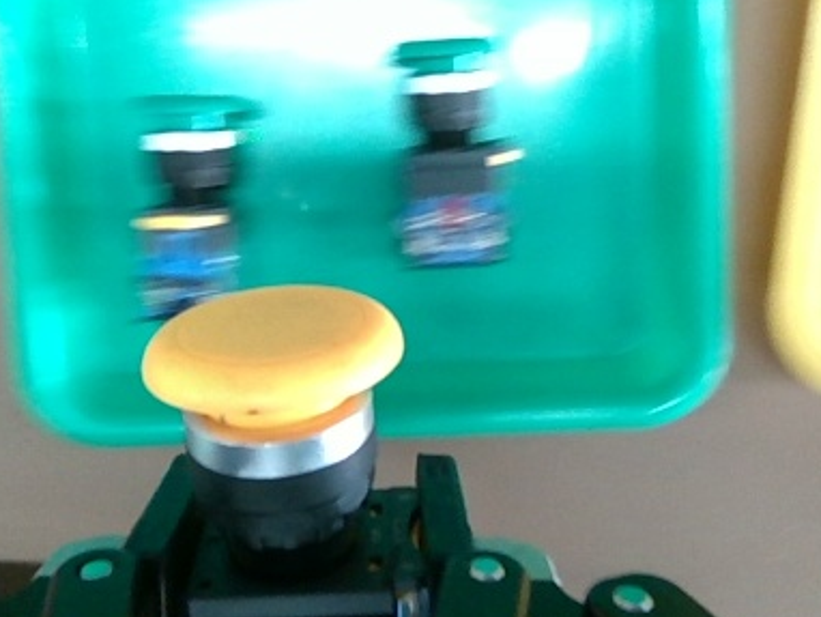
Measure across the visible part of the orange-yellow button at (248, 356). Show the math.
Real span ≈ 4.0 cm
Edges: (145, 356), (400, 356)
Span in the image = 400 − 145 = 255 px
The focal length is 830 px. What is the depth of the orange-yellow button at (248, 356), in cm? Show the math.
Depth = focal length × real span / span in the image = 830 × 4.0 / 255 = 13.0 cm
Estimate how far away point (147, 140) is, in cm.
28.4
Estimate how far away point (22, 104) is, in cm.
29.0
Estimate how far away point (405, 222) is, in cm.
28.5
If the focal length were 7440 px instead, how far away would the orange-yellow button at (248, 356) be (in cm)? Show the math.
Depth = focal length × real span / span in the image = 7440 × 4.0 / 255 = 116.7 cm
